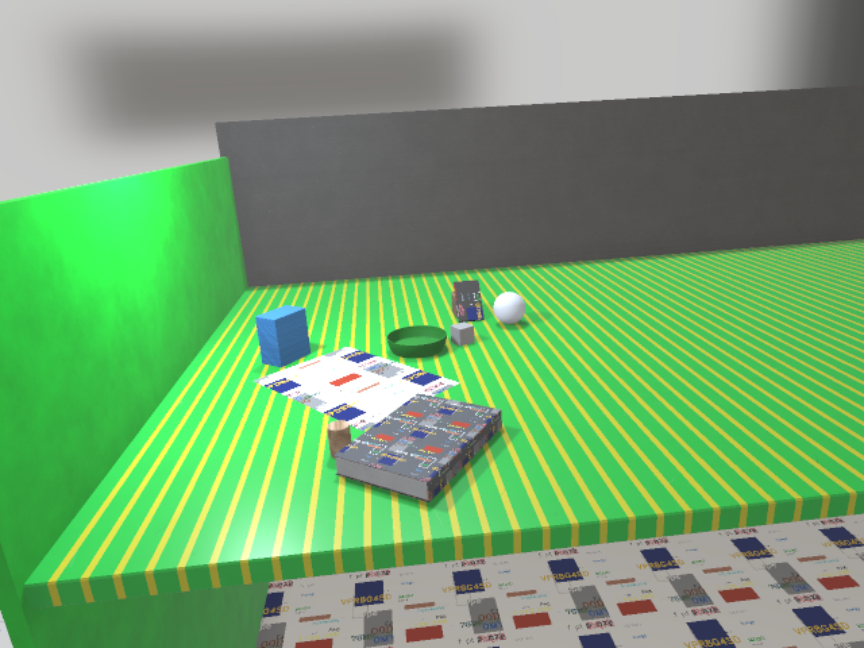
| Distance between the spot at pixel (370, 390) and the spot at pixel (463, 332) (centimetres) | 25.4 |
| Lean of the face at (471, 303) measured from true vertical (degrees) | 38 |
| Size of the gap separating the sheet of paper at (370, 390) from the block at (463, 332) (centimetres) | 13.2 |
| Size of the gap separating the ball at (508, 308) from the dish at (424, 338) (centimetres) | 14.0 |
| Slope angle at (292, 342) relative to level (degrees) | 90 |
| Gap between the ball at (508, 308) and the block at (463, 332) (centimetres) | 9.3 |
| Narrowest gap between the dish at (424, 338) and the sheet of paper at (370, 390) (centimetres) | 2.1 |
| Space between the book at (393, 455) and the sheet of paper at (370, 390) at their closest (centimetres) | 1.5 |
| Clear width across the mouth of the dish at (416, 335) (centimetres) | 11.2 |
